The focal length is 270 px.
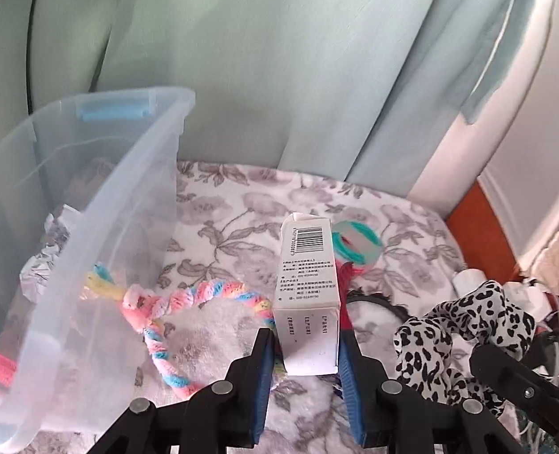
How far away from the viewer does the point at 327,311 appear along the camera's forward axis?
102mm

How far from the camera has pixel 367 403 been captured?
2.57 inches

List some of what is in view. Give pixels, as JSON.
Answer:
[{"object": "barcode", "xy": [310, 240]}, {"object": "pastel braided rope", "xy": [198, 311]}, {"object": "clear plastic bin", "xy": [96, 209]}]

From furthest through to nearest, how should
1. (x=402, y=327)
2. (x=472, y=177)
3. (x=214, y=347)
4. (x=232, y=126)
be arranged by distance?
(x=472, y=177), (x=232, y=126), (x=214, y=347), (x=402, y=327)

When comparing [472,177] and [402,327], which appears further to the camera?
[472,177]

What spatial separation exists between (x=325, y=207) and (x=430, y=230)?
0.19 meters

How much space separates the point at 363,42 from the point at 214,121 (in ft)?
0.70

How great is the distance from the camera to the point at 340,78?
0.28 meters

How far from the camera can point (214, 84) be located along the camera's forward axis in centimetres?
29.5

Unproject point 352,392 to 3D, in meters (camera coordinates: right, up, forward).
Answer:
(0.023, -0.053, 0.074)

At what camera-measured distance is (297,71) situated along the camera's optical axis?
0.29 meters

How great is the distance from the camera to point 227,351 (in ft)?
0.73

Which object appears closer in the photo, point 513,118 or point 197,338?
point 197,338

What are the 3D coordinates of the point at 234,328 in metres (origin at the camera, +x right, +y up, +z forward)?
(-0.044, -0.093, 0.240)

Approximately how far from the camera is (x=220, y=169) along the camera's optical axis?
0.40 metres

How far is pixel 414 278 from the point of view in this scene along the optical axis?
1.050ft

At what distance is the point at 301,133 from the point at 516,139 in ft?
1.07

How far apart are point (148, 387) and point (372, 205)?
392mm
